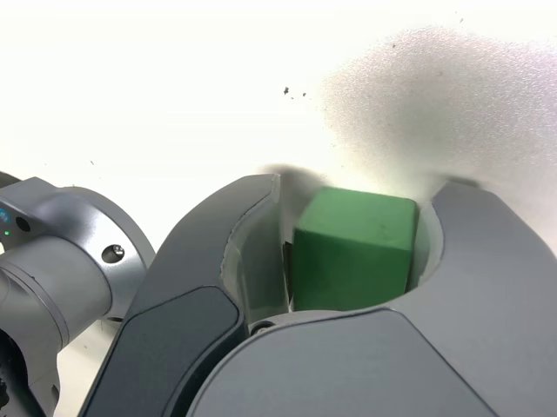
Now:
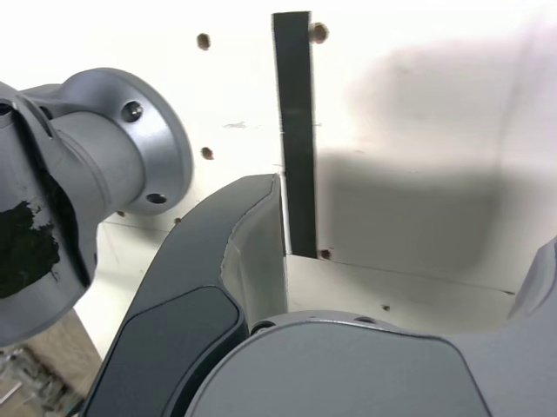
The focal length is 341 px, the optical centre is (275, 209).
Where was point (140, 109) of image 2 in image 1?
[122, 251]
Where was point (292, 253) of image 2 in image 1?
hidden
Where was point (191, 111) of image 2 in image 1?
hidden
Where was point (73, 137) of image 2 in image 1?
[46, 286]
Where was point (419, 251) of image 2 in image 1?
out of view
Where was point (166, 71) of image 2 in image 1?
[158, 225]
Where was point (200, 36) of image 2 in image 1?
hidden
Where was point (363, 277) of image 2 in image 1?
out of view
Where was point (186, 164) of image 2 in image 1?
hidden
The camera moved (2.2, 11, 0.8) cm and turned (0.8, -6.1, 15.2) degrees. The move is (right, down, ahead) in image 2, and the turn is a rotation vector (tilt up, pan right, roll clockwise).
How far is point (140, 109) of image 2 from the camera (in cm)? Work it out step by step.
In image 1: (122, 251)
Lens distortion: small
With the camera's turn undone = (122, 251) rotated by (-0.8, 6.1, -15.2) degrees = (179, 287)
Parallax in y = 287 - 109 = 178 px
Pixels from centre = 287 - 209 = 78 px
Depth = (focal length * move down - pixels from centre * move ahead) / parallax = (341 * 11 - 78 * 0.8) / 178 = (3751 - 62.4) / 178 = 3688.6 / 178 = 20.7 cm
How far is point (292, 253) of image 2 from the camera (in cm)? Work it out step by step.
In image 1: hidden, so can't triangulate
Depth ≈ 24.1 cm
